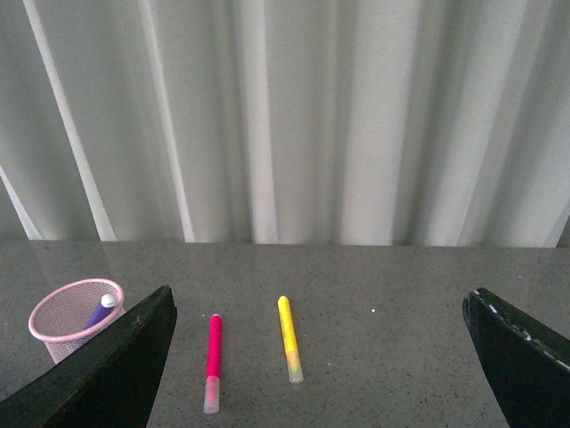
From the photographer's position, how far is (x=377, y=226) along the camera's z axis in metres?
0.638

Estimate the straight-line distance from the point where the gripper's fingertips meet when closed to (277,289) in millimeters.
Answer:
455

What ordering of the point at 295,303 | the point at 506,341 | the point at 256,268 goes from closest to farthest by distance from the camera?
the point at 506,341 → the point at 295,303 → the point at 256,268

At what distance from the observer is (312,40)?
0.498 metres

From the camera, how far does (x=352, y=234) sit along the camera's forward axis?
26.08 inches

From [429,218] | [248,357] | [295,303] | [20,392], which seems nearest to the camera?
[20,392]

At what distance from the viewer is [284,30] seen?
0.473 m

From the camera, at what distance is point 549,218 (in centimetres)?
61.1

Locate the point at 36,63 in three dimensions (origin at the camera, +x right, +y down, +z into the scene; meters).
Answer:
(-0.383, -0.237, 0.539)

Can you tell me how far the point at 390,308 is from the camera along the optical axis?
0.504 metres

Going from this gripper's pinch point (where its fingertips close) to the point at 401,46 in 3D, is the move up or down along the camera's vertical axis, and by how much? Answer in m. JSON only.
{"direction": "up", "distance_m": 0.252}

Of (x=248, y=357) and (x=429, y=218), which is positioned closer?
(x=248, y=357)

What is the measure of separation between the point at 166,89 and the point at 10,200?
401 mm

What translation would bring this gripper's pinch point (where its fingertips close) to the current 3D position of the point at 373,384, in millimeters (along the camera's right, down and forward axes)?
(92, 165, 298)

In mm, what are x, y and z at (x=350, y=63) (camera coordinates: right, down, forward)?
(94, -224, 513)

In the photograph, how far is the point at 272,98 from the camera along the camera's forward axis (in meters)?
0.512

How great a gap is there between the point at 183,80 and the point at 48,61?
18.3 centimetres

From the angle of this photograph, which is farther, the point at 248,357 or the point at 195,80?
the point at 195,80

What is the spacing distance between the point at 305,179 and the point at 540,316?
0.397 metres

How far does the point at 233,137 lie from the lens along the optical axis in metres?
0.597

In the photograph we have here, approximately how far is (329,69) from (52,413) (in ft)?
1.789

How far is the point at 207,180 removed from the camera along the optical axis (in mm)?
612

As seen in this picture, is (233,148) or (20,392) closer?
(20,392)

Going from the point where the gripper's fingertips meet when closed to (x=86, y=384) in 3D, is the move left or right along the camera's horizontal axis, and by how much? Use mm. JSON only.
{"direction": "left", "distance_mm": 44}

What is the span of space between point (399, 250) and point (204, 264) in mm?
345

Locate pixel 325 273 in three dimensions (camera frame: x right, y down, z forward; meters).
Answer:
(0.065, 0.089, 0.578)

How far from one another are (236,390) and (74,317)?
19.8 cm
